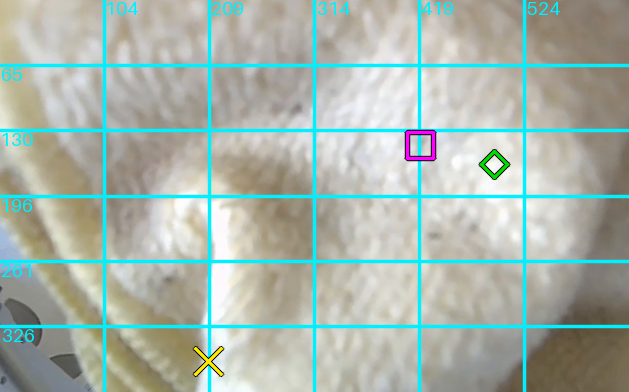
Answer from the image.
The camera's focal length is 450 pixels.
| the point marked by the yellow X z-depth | 64 millimetres |
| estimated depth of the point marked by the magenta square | 52 millimetres |
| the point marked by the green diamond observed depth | 50 millimetres |
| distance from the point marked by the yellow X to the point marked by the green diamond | 44 millimetres |
